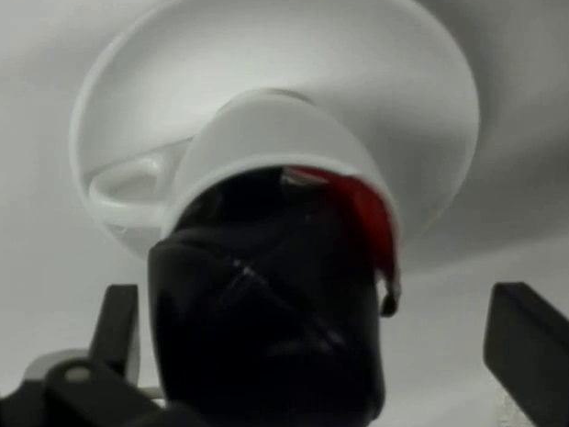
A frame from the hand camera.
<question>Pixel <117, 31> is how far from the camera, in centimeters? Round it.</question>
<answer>The depth is 19 cm.</answer>
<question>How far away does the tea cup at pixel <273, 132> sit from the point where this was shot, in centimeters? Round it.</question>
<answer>It's about 17 cm away.</answer>
